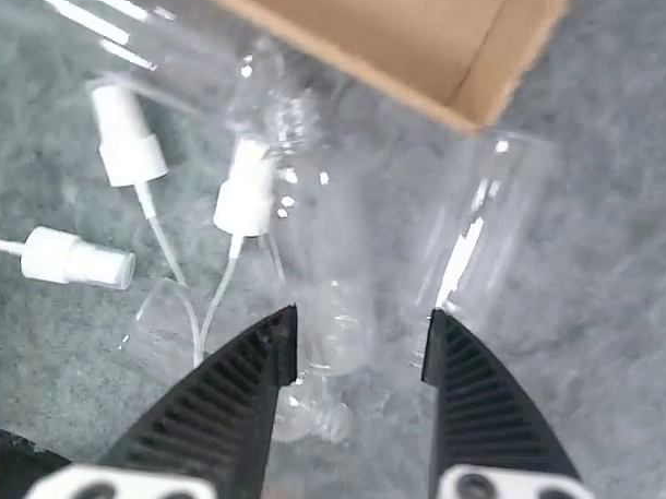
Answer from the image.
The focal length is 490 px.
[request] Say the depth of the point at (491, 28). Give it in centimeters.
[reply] 20.1 cm
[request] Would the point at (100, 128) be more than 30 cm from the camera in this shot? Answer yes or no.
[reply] No
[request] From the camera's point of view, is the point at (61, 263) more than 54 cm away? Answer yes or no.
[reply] No
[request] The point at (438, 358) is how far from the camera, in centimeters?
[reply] 11.6 cm
